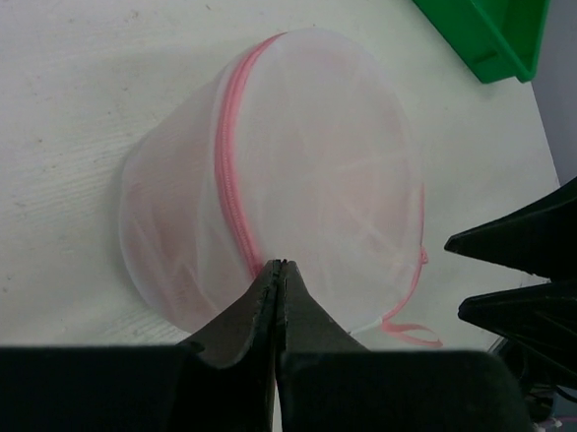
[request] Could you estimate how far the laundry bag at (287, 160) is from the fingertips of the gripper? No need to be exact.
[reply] 2 in
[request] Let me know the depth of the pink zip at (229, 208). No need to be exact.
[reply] 6 in
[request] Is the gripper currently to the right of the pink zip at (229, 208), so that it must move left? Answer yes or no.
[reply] yes
